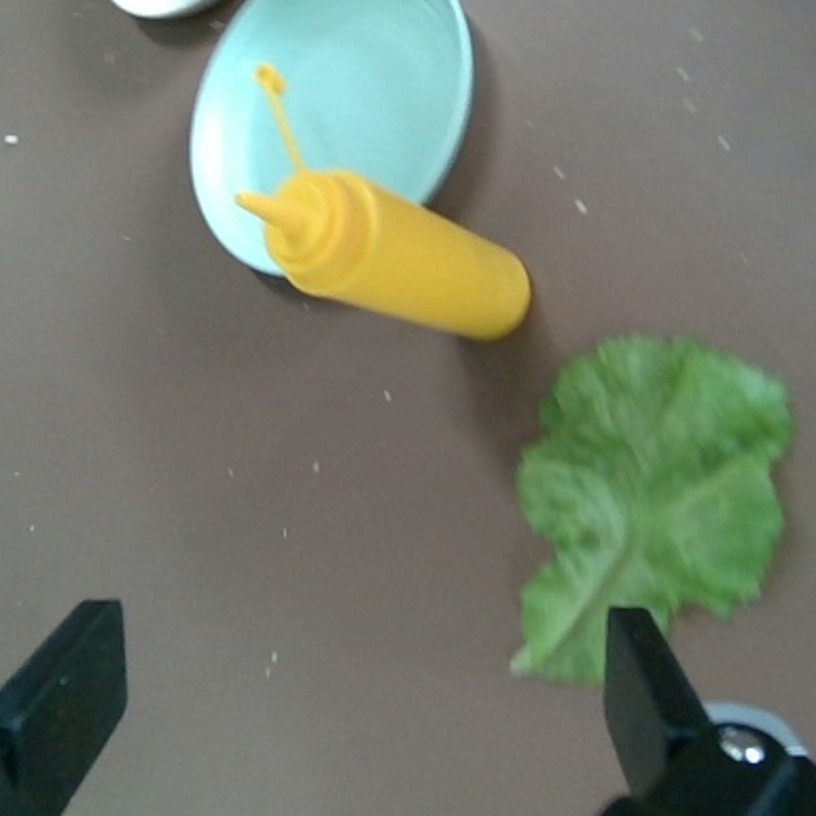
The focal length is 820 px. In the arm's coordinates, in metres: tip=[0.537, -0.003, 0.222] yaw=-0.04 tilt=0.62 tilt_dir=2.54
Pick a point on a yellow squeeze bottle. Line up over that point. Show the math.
Yellow squeeze bottle: pixel (359, 246)
Spot straight below the gripper: (665, 550)
Offset right in the picture ≈ -0.066 m
Offset up in the picture ≈ 0.111 m
Picture right, in the arm's axes = (cos(yaw), sin(yaw)) = (cos(-0.04), sin(-0.04)) = (0.999, -0.040)
Picture up, in the arm's axes = (-sin(yaw), cos(yaw)) = (0.040, 0.999)
Move = offset right × picture right + offset up × picture up = -0.066 × (0.999, -0.040) + 0.111 × (0.040, 0.999) = (-0.061, 0.114) m
New position = tip + move = (0.537, -0.003) + (-0.061, 0.114) = (0.476, 0.111) m
Distance to move = √((-0.061)² + 0.114²) = 0.129 m
Lined up to begin with (within 0.02 m)? 0.129 ≥ 0.02, so no
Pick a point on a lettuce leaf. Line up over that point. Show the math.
Lettuce leaf: pixel (645, 486)
Spot straight below the gripper: (665, 550)
Offset right in the picture ≈ -0.007 m
Offset up in the picture ≈ 0.028 m
Picture right, in the arm's axes = (cos(yaw), sin(yaw)) = (cos(-0.04), sin(-0.04)) = (0.999, -0.040)
Picture up, in the arm's axes = (-sin(yaw), cos(yaw)) = (0.040, 0.999)
Move = offset right × picture right + offset up × picture up = -0.007 × (0.999, -0.040) + 0.028 × (0.040, 0.999) = (-0.006, 0.028) m
New position = tip + move = (0.537, -0.003) + (-0.006, 0.028) = (0.531, 0.025) m
Distance to move = √((-0.006)² + 0.028²) = 0.029 m
Lined up to begin with (within 0.02 m)? 0.029 ≥ 0.02, so no
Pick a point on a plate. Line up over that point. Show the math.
Plate: pixel (363, 30)
Spot straight below the gripper: (665, 550)
Offset right in the picture ≈ -0.158 m
Offset up in the picture ≈ 0.295 m
Picture right, in the arm's axes = (cos(yaw), sin(yaw)) = (cos(-0.04), sin(-0.04)) = (0.999, -0.040)
Picture up, in the arm's axes = (-sin(yaw), cos(yaw)) = (0.040, 0.999)
Move = offset right × picture right + offset up × picture up = -0.158 × (0.999, -0.040) + 0.295 × (0.040, 0.999) = (-0.146, 0.301) m
New position = tip + move = (0.537, -0.003) + (-0.146, 0.301) = (0.391, 0.298) m
Distance to move = √((-0.146)² + 0.301²) = 0.335 m
Lined up to begin with (within 0.02 m)? 0.335 ≥ 0.02, so no
